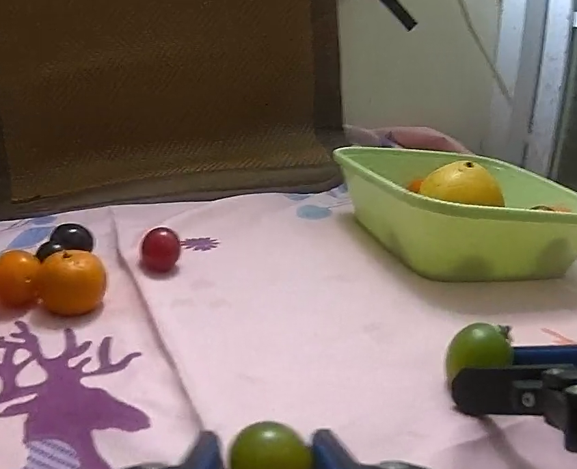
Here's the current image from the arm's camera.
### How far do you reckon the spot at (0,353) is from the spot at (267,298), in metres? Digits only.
0.141

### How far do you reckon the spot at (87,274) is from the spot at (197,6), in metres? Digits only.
0.332

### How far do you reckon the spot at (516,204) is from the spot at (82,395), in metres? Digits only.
0.382

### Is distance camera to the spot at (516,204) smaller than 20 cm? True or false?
False.

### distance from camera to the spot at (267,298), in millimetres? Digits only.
273

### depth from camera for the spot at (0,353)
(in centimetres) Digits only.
20.6

